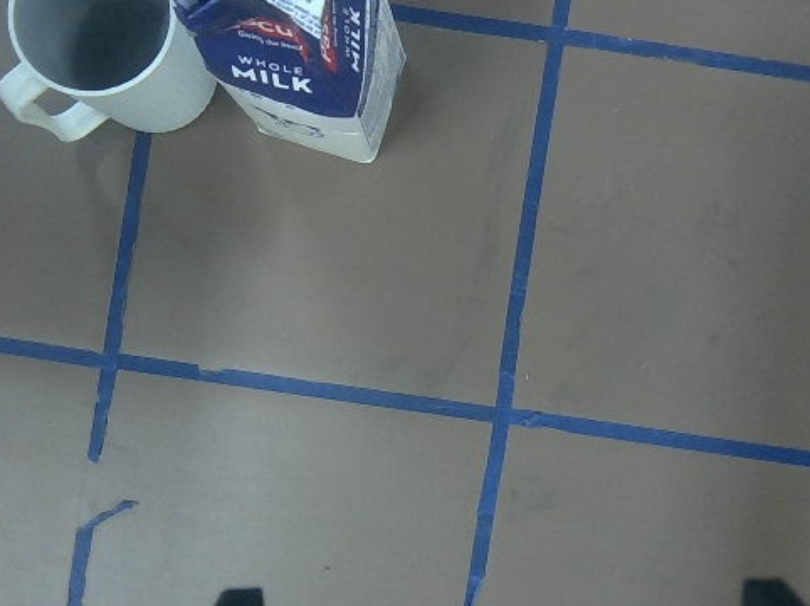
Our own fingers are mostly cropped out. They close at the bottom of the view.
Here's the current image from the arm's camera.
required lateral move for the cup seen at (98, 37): left
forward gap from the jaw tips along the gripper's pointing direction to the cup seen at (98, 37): 0.323 meters
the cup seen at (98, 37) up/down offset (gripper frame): up by 0.190 meters
